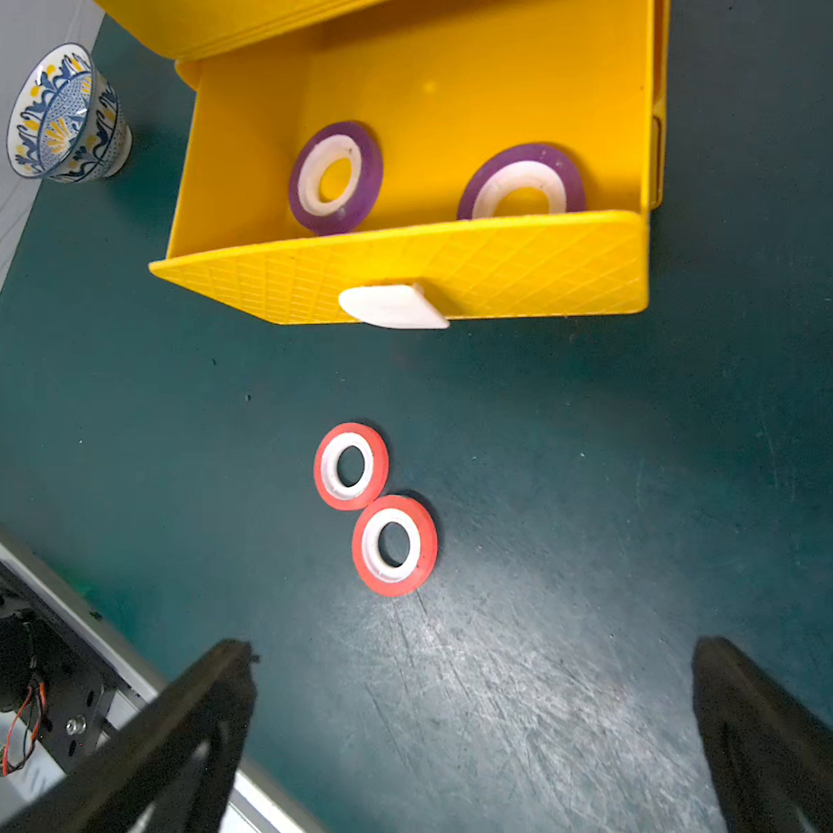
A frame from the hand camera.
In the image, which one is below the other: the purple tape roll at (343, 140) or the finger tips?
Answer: In the image, the finger tips are below the purple tape roll at (343, 140).
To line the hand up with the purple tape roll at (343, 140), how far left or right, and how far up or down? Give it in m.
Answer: Move 0.06 m to the left and 0.10 m up to align with the purple tape roll at (343, 140).
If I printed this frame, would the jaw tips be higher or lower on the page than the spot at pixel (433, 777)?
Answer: The jaw tips are higher in the frame.
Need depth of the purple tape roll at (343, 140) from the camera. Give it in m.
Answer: It's 0.23 m away.
